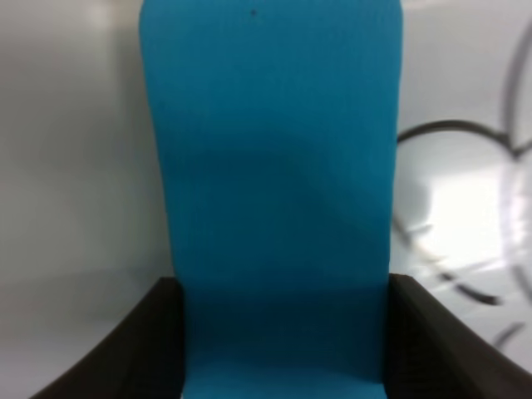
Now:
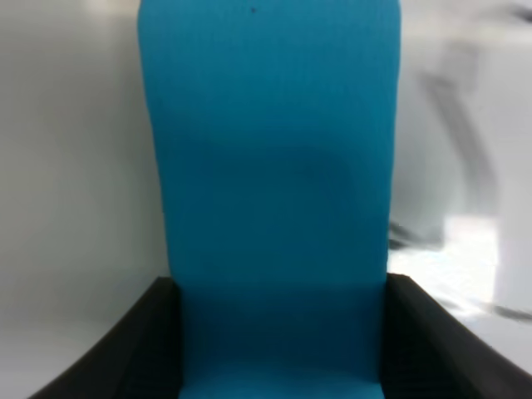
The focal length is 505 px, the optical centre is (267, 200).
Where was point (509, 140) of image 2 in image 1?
out of view
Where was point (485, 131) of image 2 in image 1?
out of view
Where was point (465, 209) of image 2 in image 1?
out of view
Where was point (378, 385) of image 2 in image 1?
moved
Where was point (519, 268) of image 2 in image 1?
out of view
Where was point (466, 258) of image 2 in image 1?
out of view
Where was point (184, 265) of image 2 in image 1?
moved
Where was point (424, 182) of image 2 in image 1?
out of view
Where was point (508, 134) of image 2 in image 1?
out of view
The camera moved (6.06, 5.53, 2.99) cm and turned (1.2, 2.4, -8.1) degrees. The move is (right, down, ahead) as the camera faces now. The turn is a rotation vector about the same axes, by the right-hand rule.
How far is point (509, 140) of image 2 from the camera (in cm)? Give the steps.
In image 1: out of view, so can't triangulate
Depth ≈ 13.1 cm
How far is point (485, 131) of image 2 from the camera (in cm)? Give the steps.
In image 1: out of view, so can't triangulate
Depth ≈ 12.9 cm
